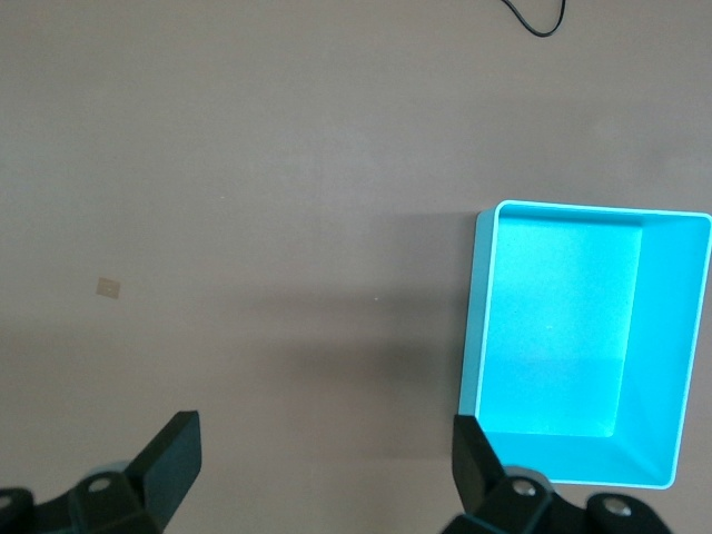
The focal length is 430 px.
Depth estimate for pixel (x=178, y=408), please. (in centimeters) Format: JSON
=> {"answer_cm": 57.9}
From the camera, how far is pixel (x=247, y=302)? (in centimeters) Format: JSON
=> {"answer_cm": 56.4}
What's the distance to pixel (x=165, y=300) from the camera position? (in centimeters) Format: JSON
=> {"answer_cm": 56.3}
Guess how far pixel (x=480, y=117) is from the lens. (in centimeters) Format: JSON
=> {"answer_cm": 54.3}
